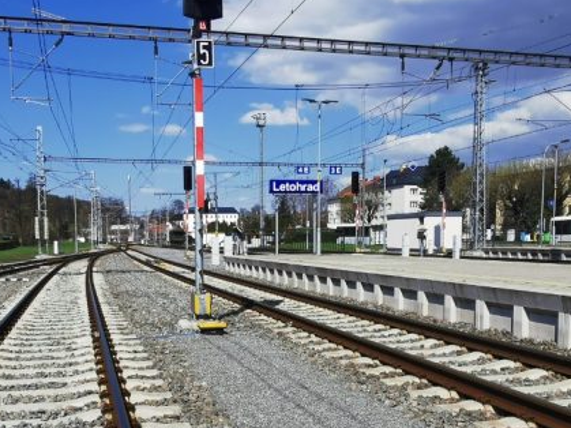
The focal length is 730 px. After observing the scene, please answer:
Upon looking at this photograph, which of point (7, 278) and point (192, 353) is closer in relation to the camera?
point (192, 353)

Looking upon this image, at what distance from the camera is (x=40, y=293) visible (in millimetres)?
20964

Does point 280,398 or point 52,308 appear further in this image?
point 52,308

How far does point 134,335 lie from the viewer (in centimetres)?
1193

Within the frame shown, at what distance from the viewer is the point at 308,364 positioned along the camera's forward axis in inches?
366

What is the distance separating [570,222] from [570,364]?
7912 cm

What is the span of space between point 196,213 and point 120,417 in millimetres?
7160

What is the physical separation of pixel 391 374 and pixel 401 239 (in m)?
52.1

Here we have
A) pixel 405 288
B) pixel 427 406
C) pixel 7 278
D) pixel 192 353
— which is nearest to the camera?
pixel 427 406

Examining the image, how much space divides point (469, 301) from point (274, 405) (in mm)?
7098

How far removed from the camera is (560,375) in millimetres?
8079

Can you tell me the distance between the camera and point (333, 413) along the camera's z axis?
673 cm

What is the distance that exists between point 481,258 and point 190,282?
53.0ft

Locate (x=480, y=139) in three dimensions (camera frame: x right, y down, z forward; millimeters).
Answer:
(9488, -3437, 37206)

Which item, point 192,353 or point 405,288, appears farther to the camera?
point 405,288

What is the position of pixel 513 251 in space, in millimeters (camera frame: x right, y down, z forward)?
(13703, 2460, 44995)

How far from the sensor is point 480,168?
3926cm

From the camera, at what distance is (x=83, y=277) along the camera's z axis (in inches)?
1160

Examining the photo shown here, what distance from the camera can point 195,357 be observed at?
32.4ft

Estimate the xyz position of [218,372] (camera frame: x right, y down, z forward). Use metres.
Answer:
(-0.83, 1.97, 8.76)

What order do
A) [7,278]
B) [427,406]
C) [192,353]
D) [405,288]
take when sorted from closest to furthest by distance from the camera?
[427,406] → [192,353] → [405,288] → [7,278]

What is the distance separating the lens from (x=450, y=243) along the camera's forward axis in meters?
55.3

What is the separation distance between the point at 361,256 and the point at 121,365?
2998 centimetres
